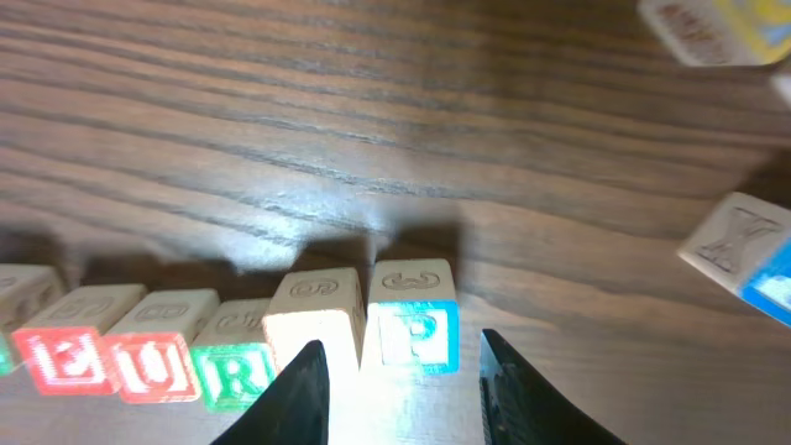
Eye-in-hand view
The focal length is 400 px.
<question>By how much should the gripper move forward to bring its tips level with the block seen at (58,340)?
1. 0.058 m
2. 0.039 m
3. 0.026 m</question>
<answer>2</answer>
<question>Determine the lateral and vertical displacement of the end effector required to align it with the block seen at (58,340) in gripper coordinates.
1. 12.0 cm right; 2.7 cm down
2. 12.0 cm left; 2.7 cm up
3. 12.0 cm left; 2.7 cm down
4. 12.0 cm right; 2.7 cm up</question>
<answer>3</answer>
